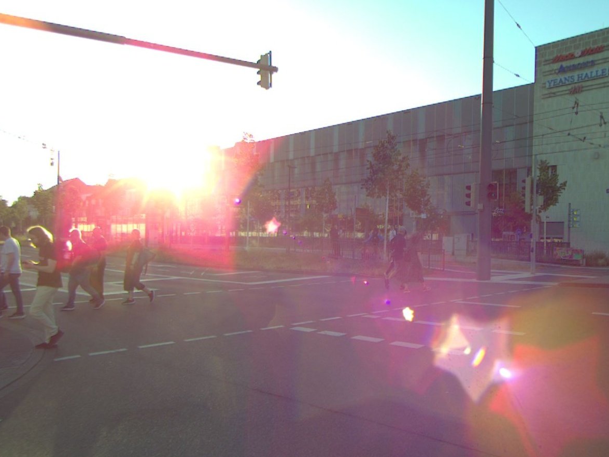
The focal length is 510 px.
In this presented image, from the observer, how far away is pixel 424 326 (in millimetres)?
8558

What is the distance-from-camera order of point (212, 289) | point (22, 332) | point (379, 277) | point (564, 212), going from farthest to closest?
point (564, 212)
point (379, 277)
point (212, 289)
point (22, 332)

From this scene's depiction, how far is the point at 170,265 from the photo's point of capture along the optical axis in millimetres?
24960

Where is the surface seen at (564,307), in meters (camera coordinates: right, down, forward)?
(5.34, 1.56, 10.41)

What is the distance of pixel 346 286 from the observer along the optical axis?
15015 millimetres

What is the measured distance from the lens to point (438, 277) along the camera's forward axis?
688 inches

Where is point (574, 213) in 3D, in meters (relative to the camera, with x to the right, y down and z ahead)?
(24.04, -1.24, 45.55)

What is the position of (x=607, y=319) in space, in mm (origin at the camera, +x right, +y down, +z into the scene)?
(5391, 1552, 9013)

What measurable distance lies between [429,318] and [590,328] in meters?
2.58

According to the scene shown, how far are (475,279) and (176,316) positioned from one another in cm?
1042

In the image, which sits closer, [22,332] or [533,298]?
[22,332]

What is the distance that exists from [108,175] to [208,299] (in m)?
34.6

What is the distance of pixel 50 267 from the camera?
23.7ft

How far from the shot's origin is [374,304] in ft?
36.5

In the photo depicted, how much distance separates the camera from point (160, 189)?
117 feet

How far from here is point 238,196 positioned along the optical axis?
32668 millimetres

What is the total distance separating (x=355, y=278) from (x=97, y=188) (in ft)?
107

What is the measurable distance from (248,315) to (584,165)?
1914 inches

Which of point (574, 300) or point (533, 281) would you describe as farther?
point (533, 281)

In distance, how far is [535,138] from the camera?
52882 mm

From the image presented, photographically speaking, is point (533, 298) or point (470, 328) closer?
point (470, 328)

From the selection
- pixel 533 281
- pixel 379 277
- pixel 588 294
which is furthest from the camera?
pixel 379 277

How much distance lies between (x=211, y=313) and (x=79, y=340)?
2890 millimetres
